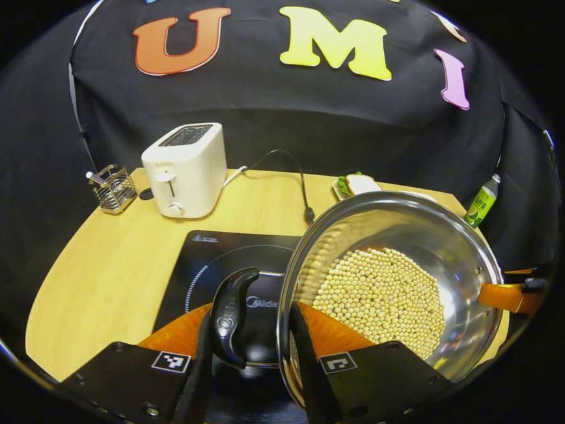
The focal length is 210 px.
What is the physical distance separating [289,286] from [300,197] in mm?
374

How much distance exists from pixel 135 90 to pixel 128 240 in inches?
20.57

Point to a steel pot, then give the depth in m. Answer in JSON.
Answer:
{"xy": [420, 234], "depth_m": 0.217}

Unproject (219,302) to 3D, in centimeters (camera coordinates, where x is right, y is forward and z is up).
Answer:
(-3.8, 11.4, -6.4)

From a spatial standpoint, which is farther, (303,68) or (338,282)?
(303,68)

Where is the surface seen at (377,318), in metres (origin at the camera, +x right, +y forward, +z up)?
(0.097, 0.164, -0.116)

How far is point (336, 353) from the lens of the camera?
2.78 inches

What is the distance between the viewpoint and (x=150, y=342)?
6.8 cm

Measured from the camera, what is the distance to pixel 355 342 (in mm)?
80

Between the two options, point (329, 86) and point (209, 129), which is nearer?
point (209, 129)

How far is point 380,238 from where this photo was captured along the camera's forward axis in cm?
22.4

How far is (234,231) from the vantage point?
37.5cm

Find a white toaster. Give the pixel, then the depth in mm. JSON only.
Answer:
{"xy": [186, 168], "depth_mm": 312}

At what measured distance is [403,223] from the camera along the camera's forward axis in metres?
0.216

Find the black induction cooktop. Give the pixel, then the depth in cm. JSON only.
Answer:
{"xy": [217, 260], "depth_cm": 26.4}

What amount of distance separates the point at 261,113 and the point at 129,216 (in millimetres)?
462

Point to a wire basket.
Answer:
(110,187)

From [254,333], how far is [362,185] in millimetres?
431

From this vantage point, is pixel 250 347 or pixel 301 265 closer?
pixel 301 265

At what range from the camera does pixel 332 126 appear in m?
0.565

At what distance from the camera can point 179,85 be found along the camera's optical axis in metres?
0.437
